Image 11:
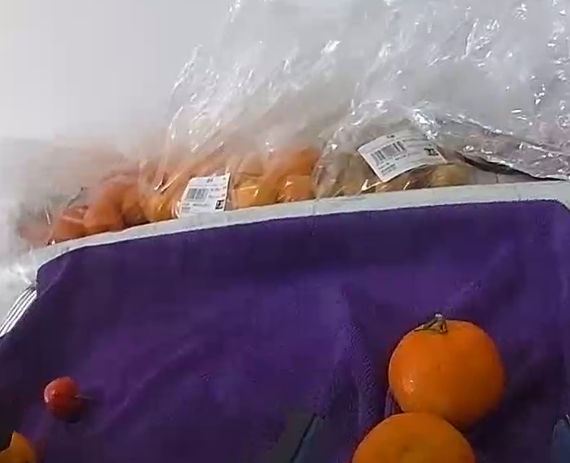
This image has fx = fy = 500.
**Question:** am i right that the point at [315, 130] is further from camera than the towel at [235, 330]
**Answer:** Yes

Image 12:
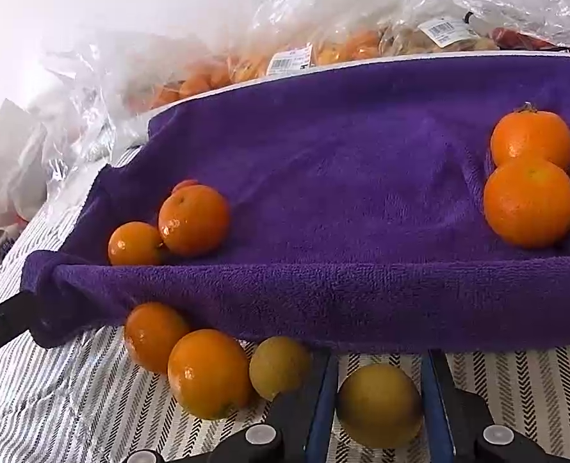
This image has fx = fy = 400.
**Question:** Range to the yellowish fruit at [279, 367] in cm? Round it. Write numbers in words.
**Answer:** Thirteen centimetres

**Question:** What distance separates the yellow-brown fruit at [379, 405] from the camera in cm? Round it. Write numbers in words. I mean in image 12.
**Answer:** Ten centimetres

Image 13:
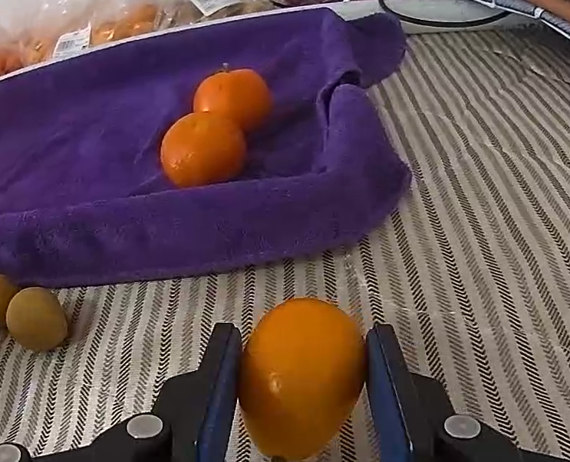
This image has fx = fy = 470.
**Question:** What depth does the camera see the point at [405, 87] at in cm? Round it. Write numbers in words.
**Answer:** Twenty-eight centimetres

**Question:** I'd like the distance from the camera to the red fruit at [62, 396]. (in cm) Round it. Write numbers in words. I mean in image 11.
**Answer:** Twenty-four centimetres

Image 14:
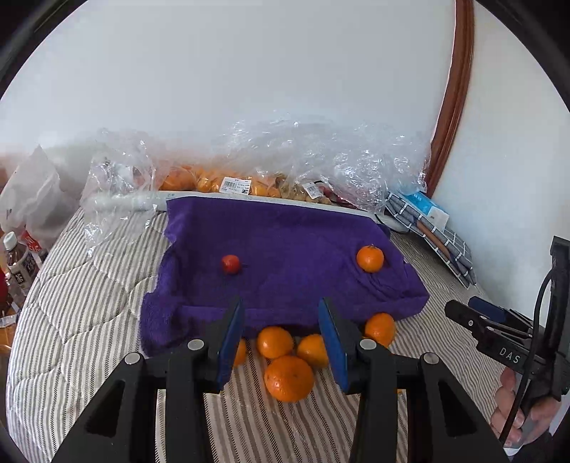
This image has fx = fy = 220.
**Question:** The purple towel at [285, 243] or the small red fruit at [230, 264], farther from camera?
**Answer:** The purple towel

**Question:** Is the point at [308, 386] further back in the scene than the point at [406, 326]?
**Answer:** No

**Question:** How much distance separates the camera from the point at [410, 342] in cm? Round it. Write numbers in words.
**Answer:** Twenty-three centimetres

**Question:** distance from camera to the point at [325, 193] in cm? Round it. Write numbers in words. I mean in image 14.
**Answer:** Forty-five centimetres

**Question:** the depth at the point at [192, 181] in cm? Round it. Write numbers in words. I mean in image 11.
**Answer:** Forty-two centimetres

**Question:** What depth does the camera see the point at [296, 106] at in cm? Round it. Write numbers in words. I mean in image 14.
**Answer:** Forty-two centimetres

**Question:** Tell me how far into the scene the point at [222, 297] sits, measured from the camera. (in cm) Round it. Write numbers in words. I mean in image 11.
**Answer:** Thirty centimetres

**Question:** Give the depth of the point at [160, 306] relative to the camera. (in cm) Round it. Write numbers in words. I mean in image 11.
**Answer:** Thirty-one centimetres

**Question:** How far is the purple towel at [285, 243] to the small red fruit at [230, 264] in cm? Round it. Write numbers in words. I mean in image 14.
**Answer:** Eleven centimetres

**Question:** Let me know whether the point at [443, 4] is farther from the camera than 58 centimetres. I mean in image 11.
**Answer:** No

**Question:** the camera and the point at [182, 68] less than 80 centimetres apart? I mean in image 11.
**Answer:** Yes

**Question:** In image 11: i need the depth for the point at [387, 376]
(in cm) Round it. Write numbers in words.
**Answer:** Eighteen centimetres

